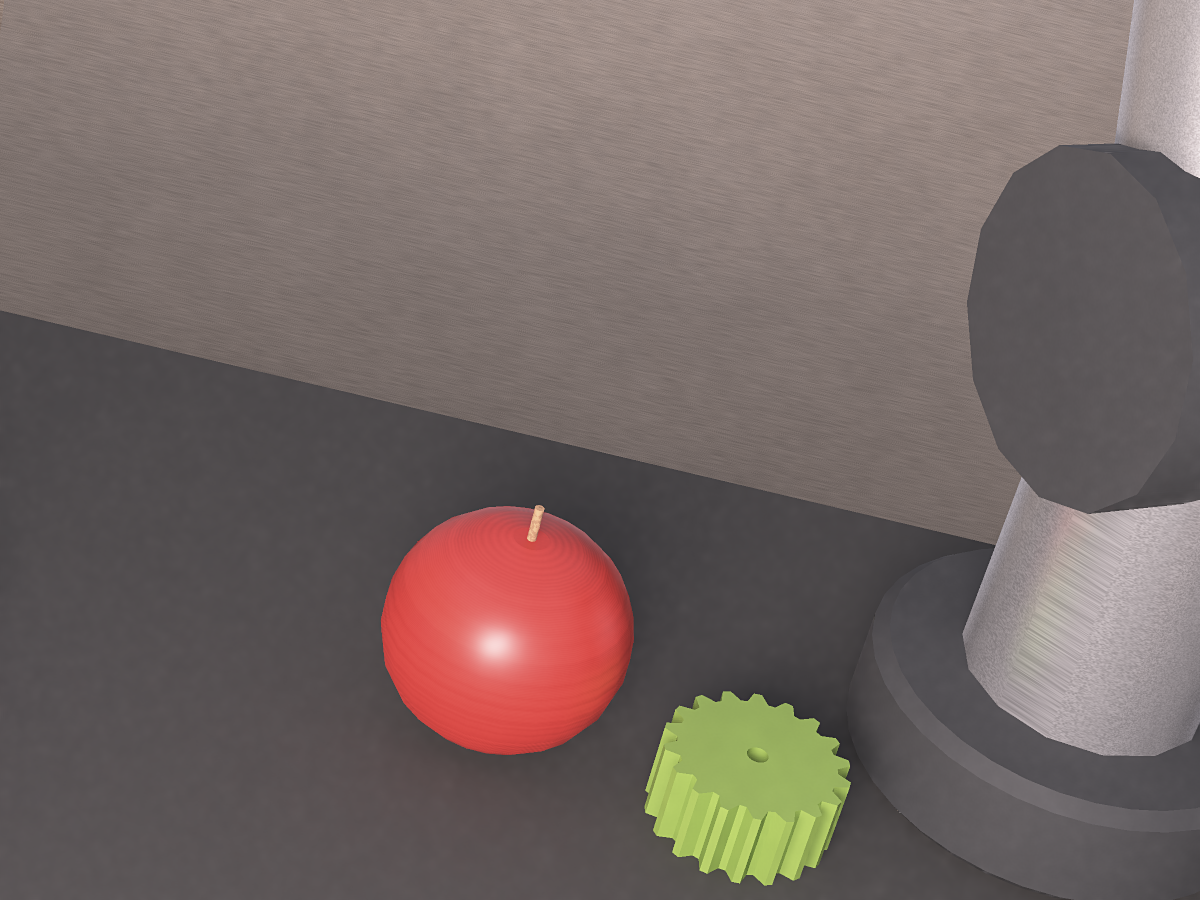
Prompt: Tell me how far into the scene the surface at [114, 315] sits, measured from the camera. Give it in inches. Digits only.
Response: 79.9

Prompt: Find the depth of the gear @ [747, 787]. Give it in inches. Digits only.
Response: 29.5

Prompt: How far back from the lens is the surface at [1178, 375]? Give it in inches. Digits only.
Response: 26.8

